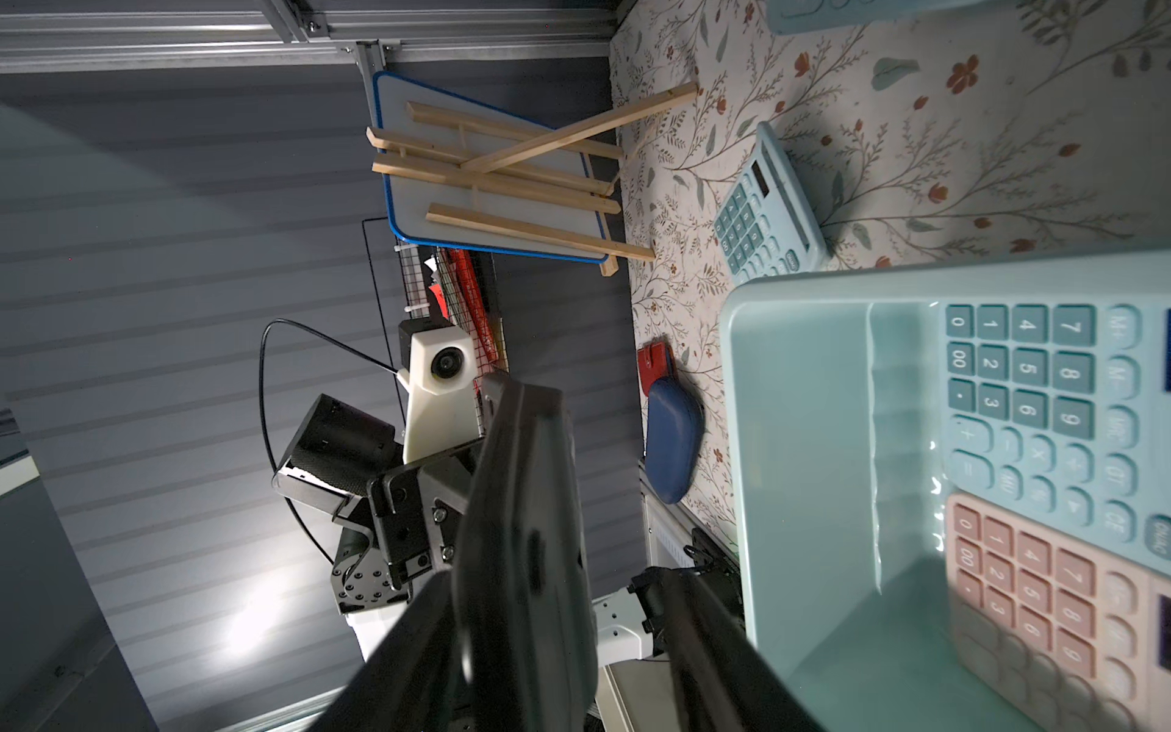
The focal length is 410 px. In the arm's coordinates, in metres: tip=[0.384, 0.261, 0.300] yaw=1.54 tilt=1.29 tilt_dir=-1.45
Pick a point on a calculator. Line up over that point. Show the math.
Calculator: pixel (770, 240)
Spot straight below the gripper: right of the image
Error right in the image ~ -0.248 m
Error up in the image ~ -0.034 m
Image right, in the arm's axes = (cos(yaw), sin(yaw)) = (cos(1.54), sin(1.54)) = (0.031, 1.000)
Image up, in the arm's axes = (-sin(yaw), cos(yaw)) = (-1.000, 0.031)
Move = error right * image right + error up * image up = -0.248 * (0.031, 1.000) + (-0.034) * (-1.000, 0.031) = (0.026, -0.249) m
Goal = tip + move = (0.384, 0.261) + (0.026, -0.249) = (0.410, 0.012) m
Distance to move = sqrt(0.026**2 + (-0.249)**2) = 0.250 m
Lined up before the move (within 0.02 m)? 0.250 >= 0.02, so no
